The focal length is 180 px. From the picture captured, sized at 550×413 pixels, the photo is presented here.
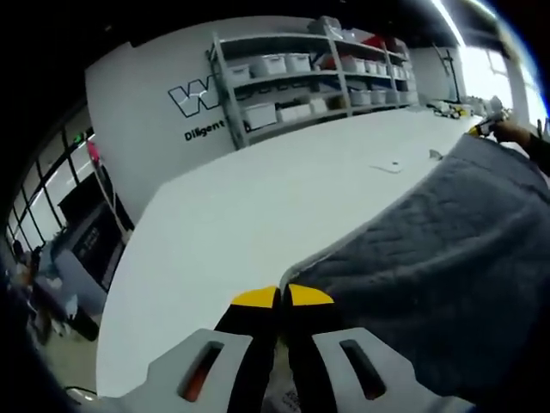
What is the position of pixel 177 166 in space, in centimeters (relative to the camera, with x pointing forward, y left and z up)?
(200.5, 126.0, 49.0)

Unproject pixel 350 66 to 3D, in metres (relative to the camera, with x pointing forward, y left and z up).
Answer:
(2.046, -1.116, 2.144)

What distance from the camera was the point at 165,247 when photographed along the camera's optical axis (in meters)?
0.214

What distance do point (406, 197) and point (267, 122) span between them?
6.922ft

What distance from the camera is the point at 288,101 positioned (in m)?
2.374

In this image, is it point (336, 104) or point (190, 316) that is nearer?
point (190, 316)

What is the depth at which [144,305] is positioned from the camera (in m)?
0.127

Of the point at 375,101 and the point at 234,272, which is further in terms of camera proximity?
the point at 375,101

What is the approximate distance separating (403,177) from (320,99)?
2497 millimetres

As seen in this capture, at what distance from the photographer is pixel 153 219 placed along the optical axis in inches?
12.62

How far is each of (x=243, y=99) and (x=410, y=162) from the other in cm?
238.5

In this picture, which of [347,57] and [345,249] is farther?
[347,57]

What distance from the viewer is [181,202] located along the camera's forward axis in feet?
1.161

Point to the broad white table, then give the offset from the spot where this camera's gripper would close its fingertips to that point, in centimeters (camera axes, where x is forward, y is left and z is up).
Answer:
(258, 215), offset (10.1, 2.2, 3.8)

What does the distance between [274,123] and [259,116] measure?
22.6 cm

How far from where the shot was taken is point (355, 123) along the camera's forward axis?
66.4 cm

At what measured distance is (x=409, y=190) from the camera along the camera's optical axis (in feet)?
0.594

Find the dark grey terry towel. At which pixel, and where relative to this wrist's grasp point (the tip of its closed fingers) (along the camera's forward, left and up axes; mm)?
[430, 258], offset (-23, -122, 9)

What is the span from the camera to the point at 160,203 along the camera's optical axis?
404mm
